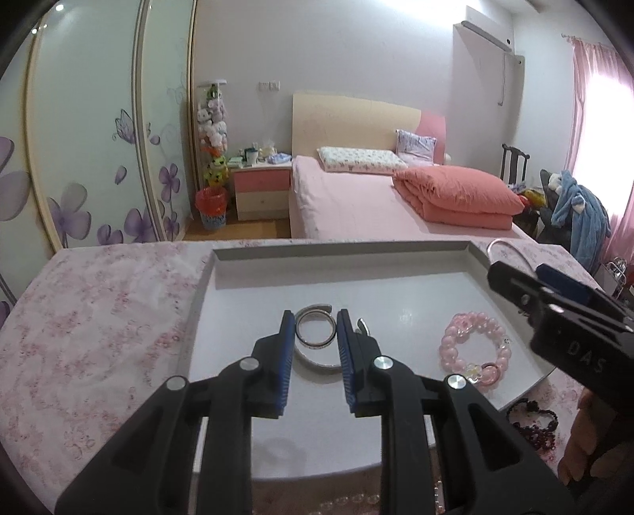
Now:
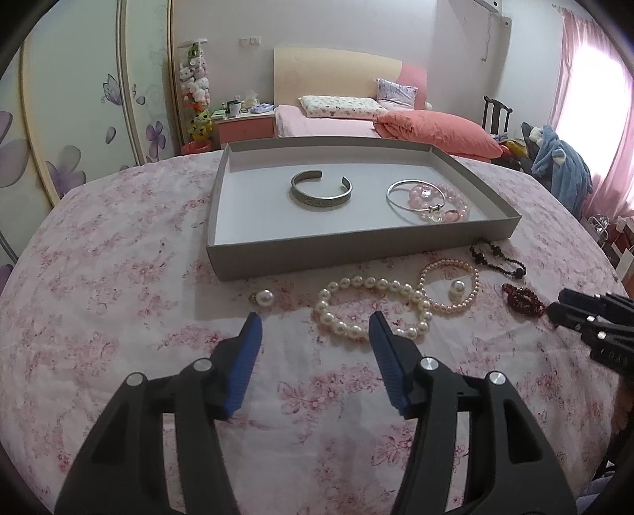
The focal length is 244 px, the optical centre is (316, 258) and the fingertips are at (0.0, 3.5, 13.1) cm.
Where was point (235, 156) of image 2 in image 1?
[223, 266]
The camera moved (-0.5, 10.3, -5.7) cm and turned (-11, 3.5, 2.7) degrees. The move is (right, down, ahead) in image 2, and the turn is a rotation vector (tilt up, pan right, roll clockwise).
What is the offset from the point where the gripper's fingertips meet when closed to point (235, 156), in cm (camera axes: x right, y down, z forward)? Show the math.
In image 1: (223, 266)
Lens distortion: too large to triangulate
Estimated depth ≈ 29.3 cm
Right of the camera ≈ -10.7 cm
Down from the camera ≈ -13.7 cm
Offset = (right, down, depth) - fingertips = (-10.7, -13.7, 29.3) - (0.0, 3.5, 13.1) = (-10.7, -17.2, 16.2) cm
Is that point where the fingertips would close? no
